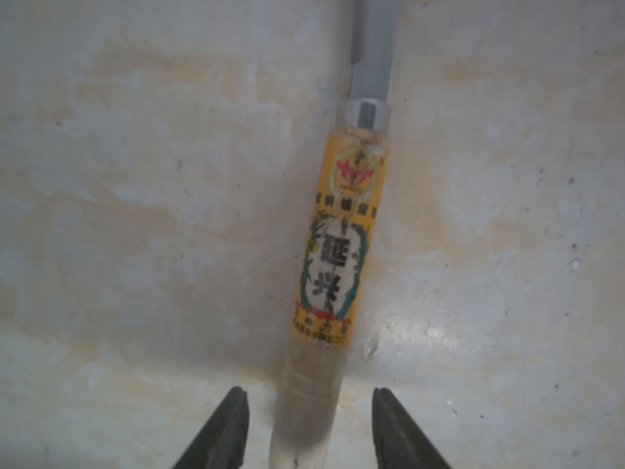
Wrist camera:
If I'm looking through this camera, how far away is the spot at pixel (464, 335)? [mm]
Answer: 106 mm
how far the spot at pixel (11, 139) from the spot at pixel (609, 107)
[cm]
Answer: 20.2 cm
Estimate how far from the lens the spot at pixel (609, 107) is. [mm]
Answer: 93 mm
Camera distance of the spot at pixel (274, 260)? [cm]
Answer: 9.7 cm
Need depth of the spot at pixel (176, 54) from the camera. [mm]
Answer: 85 mm
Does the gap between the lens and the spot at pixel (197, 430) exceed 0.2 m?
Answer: no
